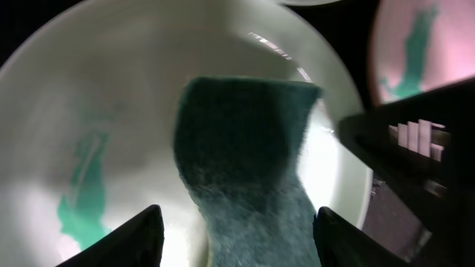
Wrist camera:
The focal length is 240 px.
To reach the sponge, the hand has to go right.
